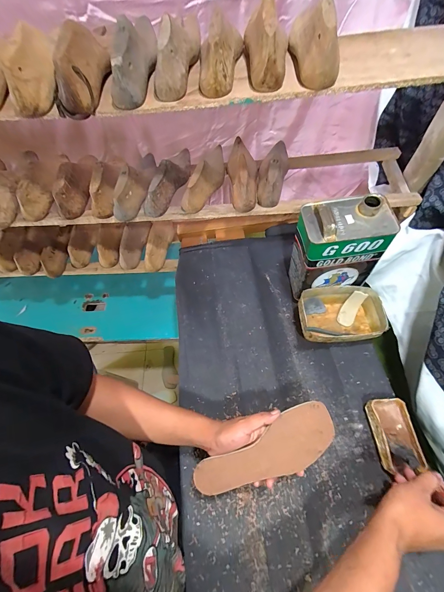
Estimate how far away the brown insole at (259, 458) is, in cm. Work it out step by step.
Endpoints: (202, 494), (331, 417)
Actual size ≈ 24.5 cm
Size in pixels = √((331 − 202)² + (494 − 417)²) = 150 px
Focal length ≈ 270 px
Depth = focal length × actual size / size in pixels = 270 × 24.5 / 150 = 44.1 cm
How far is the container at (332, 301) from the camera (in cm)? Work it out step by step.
Endpoints: (299, 318), (384, 310)
Actual size ≈ 20.3 cm
Size in pixels = √((384 − 299)² + (318 − 310)²) = 85 px
Depth = focal length × actual size / size in pixels = 270 × 20.3 / 85 = 64.5 cm
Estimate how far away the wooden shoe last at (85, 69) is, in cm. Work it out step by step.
Endpoints: (81, 23), (81, 119)
Actual size ≈ 16.2 cm
Size in pixels = 119 − 23 = 96 px
Depth = focal length × actual size / size in pixels = 270 × 16.2 / 96 = 45.6 cm
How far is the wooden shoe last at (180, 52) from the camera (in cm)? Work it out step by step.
Endpoints: (179, 18), (172, 102)
Actual size ≈ 14.1 cm
Size in pixels = √((179 − 172)² + (102 − 18)²) = 84 px
Depth = focal length × actual size / size in pixels = 270 × 14.1 / 84 = 45.3 cm
